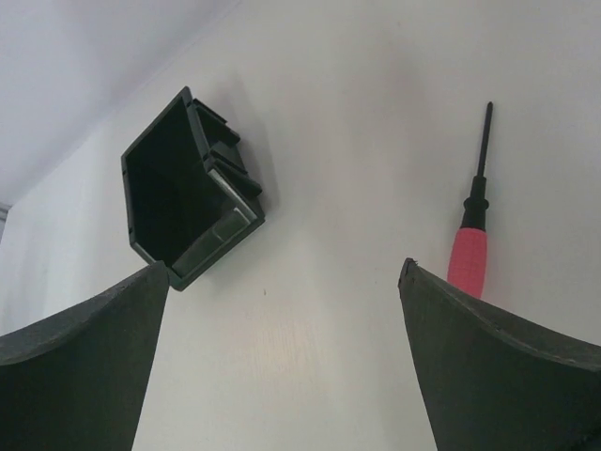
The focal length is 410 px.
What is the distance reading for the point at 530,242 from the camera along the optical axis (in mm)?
253

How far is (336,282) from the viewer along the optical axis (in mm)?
321

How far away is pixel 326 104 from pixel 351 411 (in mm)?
276

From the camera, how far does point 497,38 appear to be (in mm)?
323

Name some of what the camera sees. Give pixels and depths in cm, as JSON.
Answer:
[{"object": "screwdriver", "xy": [470, 257], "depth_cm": 25.9}, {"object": "black bin", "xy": [187, 193], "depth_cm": 47.5}]

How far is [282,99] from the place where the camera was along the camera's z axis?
44.7 cm

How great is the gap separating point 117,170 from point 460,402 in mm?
644

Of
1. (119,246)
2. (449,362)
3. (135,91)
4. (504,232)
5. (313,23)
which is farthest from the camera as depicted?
(135,91)

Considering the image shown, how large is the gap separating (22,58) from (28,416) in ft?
2.468

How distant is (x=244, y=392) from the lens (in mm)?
336

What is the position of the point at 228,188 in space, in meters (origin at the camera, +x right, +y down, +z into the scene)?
(-0.064, -0.033, 0.355)

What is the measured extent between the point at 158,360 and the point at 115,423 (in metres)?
0.338

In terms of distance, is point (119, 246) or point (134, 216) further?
point (119, 246)

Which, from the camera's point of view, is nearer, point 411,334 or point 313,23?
point 411,334

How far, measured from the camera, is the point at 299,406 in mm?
302

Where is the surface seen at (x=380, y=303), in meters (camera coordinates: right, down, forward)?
(0.058, 0.056, 0.295)

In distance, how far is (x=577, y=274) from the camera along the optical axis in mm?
233

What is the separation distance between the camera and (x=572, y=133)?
0.263 m
